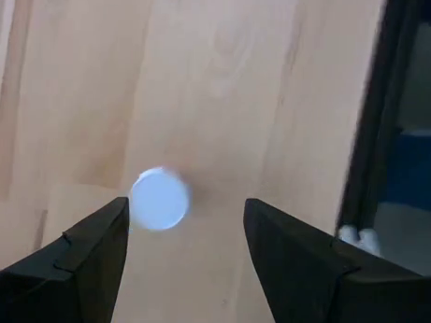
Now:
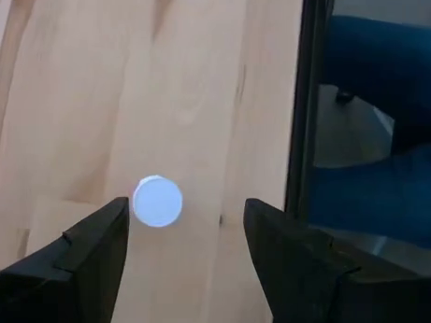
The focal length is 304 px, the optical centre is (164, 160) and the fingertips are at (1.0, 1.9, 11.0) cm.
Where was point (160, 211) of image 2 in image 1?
[162, 211]
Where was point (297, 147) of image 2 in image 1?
[372, 118]
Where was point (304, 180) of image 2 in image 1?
[379, 149]
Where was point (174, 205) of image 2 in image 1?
[178, 202]
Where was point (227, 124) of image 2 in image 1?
[273, 93]
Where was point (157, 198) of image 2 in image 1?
[156, 195]
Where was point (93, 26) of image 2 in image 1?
out of view
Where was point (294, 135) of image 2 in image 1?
[368, 104]
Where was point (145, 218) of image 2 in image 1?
[145, 220]
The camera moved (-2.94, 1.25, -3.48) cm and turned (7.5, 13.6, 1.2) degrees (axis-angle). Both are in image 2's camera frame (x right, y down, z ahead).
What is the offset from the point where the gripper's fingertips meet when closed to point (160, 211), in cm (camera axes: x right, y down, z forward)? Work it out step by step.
Same point in image 1: (162, 211)
Lens distortion: small
With the camera's turn undone = (162, 211) rotated by (-7.5, -13.6, -1.2) degrees = (89, 256)
Disparity in x = 89 − 160 = -71 px
Pixels from centre = 89 − 164 = -75 px
Depth = (focal length × move right − pixels from centre × move ahead) / disparity = (304 × (-2.94) − (-75) × (-3.48)) / (-71) = (-893.76 − 261) / (-71) = -1154.76 / (-71) = 16.3 cm
Right of the camera = (x − centre x) × depth / focal length = (160 − 164) × 16.3 / 304 = -0.2 cm
Down from the camera = (y − centre y) × depth / focal length = (211 − 160) × 16.3 / 304 = 2.7 cm
From the fingertips = (right, down, depth) − fingertips = (-0.2, 2.7, 16.3) − (1.0, 1.9, 11.0) = (-1.2, 0.8, 5.3) cm
Between the fingers? no
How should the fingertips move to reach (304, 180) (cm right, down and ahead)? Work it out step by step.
Same point in image 1: (379, 149)
Lens distortion: small
With the camera's turn undone = (379, 149) rotated by (-7.5, -13.6, -1.2) degrees = (285, 185)
Disparity in x = 285 − 304 = -19 px
Pixels from centre = 285 − 164 = 121 px
Depth = (focal length × move right − pixels from centre × move ahead) / disparity = (304 × (-2.94) − 121 × (-3.48)) / (-19) = (-893.76 − (-421.08)) / (-19) = -472.68 / (-19) = 24.9 cm
Right of the camera = (x − centre x) × depth / focal length = (304 − 164) × 24.9 / 304 = 11.5 cm
Down from the camera = (y − centre y) × depth / focal length = (180 − 160) × 24.9 / 304 = 1.6 cm
From the fingertips = (right, down, depth) − fingertips = (11.5, 1.6, 24.9) − (1.0, 1.9, 11.0) = (10.5, -0.3, 13.9) cm
Between the fingers? no
